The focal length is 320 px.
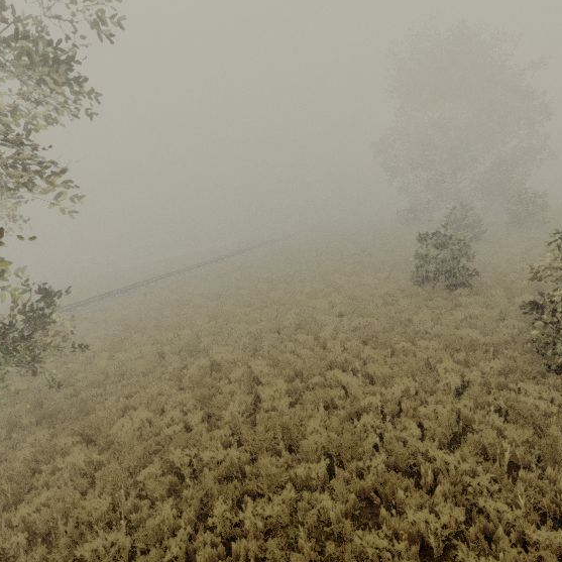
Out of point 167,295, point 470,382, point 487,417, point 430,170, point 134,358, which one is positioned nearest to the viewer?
point 487,417

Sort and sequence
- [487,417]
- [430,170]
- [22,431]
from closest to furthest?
[487,417]
[22,431]
[430,170]

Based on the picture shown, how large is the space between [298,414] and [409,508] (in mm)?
3069

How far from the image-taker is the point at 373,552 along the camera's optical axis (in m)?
4.33

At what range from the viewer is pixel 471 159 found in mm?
30919

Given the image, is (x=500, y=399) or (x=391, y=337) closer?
(x=500, y=399)

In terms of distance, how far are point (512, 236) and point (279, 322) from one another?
19.8m

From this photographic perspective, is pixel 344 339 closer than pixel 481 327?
No

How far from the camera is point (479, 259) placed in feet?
60.2

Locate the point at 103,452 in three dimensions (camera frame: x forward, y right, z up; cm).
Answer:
(817, -442, -427)

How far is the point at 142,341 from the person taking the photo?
1464cm

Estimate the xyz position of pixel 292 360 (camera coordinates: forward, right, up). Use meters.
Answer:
(10.07, 0.34, -2.47)

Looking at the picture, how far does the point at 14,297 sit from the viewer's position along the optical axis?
16.0 ft

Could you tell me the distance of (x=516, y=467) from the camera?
225 inches

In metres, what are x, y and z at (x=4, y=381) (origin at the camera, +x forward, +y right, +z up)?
(8.66, -7.33, -2.67)

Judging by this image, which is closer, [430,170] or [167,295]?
[167,295]

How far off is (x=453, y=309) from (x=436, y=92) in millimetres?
27400

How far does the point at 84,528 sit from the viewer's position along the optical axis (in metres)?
5.46

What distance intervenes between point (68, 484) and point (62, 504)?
949 millimetres

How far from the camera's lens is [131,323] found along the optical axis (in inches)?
724

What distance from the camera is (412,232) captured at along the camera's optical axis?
3379 cm
